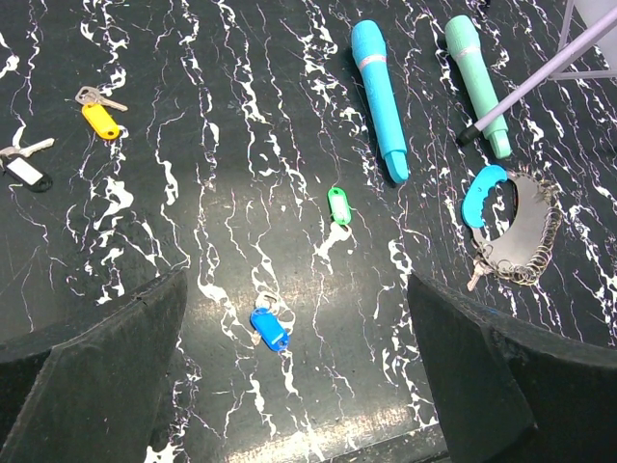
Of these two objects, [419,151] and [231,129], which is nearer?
[231,129]

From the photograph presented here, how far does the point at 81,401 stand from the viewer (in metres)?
0.08

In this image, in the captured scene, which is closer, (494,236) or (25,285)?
(25,285)

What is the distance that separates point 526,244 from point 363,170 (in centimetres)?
24.2

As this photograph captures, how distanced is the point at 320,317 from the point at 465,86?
0.44 meters

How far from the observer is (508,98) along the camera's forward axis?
494mm

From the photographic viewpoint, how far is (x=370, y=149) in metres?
0.49

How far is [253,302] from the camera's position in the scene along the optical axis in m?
0.39

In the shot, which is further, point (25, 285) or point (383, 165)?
point (383, 165)

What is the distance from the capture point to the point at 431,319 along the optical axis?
0.402ft

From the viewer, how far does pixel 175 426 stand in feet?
1.08

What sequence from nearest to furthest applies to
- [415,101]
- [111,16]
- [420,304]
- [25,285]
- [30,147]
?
[420,304], [25,285], [30,147], [111,16], [415,101]

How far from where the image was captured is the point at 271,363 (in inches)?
14.57

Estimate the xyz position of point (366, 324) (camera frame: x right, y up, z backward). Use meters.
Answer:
(0.071, -0.097, -0.409)

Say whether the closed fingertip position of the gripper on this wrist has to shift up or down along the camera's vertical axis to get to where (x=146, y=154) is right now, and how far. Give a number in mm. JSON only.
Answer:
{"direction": "up", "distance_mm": 105}

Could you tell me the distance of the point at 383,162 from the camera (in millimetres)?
490

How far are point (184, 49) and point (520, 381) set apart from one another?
0.51 meters

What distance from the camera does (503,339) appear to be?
8.2 cm

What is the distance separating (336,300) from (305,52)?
34.4cm

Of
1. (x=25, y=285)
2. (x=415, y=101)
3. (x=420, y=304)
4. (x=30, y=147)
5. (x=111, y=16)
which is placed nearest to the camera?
(x=420, y=304)

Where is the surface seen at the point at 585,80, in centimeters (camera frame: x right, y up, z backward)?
(51.2, 27.7, -67.2)

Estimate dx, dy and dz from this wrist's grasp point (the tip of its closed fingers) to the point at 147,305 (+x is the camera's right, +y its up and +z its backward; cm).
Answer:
(-4.3, -0.3, 3.8)

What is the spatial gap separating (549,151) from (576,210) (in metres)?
0.10

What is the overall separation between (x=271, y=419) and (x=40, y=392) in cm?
32.3

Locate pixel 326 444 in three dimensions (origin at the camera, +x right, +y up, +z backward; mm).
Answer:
(24, -200, -358)

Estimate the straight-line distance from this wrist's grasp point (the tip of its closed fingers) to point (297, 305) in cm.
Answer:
25.4

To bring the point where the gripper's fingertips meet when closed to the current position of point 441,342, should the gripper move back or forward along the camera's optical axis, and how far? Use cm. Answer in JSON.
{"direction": "back", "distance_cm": 3.5}
